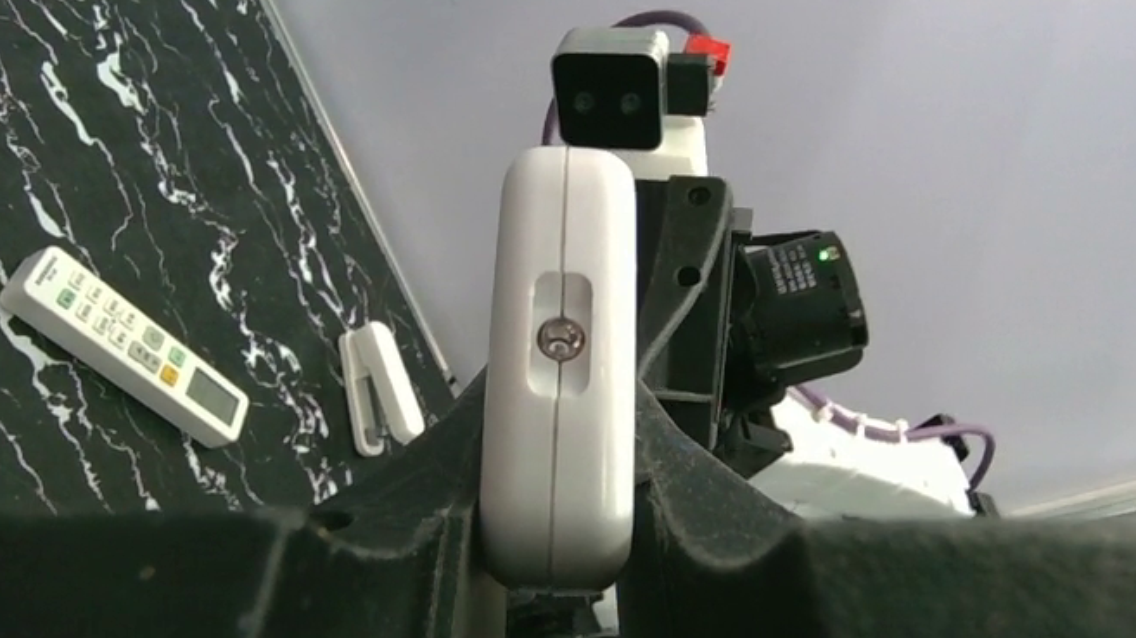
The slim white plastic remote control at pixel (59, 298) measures 3.7 cm across.
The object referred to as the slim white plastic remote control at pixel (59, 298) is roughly 14.9 cm long.
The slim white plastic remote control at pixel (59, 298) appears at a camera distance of 37.4 cm.
